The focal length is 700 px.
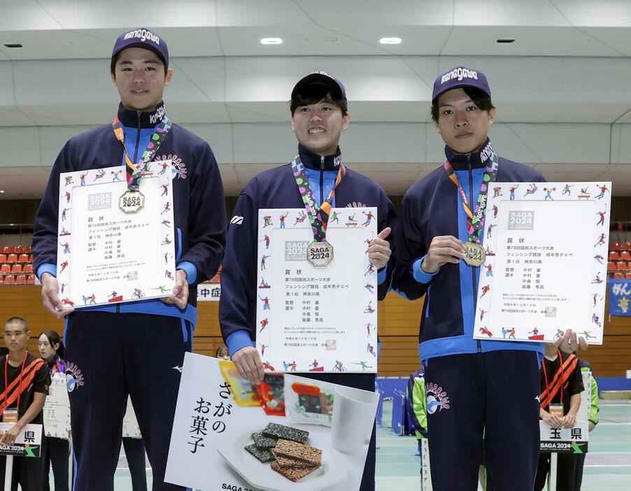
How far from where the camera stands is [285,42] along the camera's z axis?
10812mm

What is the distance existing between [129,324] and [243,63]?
982 centimetres

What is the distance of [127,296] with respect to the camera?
221 cm

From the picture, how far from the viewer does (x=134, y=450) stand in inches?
230

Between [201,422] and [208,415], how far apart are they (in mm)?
32

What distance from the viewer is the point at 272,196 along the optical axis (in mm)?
2492

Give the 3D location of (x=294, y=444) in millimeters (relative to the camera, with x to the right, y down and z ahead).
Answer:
(-68, 631, 2205)

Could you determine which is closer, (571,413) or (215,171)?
(215,171)

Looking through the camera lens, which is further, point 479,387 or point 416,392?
point 416,392

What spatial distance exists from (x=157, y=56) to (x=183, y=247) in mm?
707

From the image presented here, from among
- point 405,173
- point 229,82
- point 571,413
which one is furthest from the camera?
point 405,173

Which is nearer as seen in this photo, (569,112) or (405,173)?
(569,112)

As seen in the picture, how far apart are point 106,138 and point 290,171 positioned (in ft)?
2.20

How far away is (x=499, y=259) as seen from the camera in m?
2.38

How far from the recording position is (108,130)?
254 cm

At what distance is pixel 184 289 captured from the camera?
7.45 ft

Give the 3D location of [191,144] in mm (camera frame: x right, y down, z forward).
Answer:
(-449, -366, 2516)

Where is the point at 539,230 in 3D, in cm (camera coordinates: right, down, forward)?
(76, -5, 237)

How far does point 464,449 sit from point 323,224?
885mm

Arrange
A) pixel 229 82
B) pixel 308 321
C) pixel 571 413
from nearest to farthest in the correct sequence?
pixel 308 321 < pixel 571 413 < pixel 229 82

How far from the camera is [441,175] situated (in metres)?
2.63

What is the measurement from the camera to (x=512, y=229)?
2.39 metres

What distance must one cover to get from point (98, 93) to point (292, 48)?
329cm
